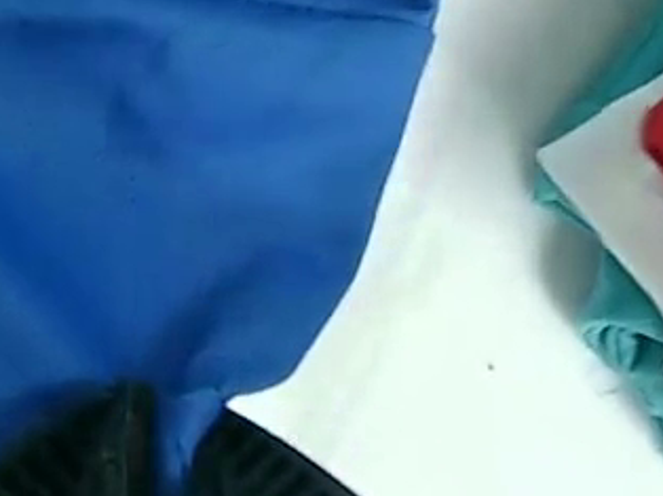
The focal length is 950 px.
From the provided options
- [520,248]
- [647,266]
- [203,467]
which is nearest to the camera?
[203,467]

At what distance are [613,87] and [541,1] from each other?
0.020 metres

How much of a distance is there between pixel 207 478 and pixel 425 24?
8.7cm

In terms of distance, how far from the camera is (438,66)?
0.573 feet

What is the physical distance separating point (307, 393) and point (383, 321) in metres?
0.021

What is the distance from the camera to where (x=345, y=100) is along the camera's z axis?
16.5 centimetres

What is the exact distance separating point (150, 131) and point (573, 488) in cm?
11.5

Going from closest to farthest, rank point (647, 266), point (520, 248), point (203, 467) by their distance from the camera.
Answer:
point (203, 467)
point (647, 266)
point (520, 248)

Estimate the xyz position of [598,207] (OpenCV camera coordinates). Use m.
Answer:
(0.041, -0.006, 0.156)

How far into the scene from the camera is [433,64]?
175 mm

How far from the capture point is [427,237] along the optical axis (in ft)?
0.601

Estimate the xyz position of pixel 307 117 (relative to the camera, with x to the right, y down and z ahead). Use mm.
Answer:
(-4, -22, 164)

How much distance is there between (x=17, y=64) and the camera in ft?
0.502

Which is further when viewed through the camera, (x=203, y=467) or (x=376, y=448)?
(x=376, y=448)

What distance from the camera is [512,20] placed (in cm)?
17.5

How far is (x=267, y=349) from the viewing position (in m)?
0.169

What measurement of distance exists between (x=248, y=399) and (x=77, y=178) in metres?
0.057

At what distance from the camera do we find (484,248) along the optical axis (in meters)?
0.186

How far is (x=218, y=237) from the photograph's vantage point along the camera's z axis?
165mm

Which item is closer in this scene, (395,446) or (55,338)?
(55,338)

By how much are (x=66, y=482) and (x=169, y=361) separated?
51 mm

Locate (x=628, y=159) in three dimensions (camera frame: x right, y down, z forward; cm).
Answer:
(4.4, -1.3, 15.0)

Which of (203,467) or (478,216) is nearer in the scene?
(203,467)
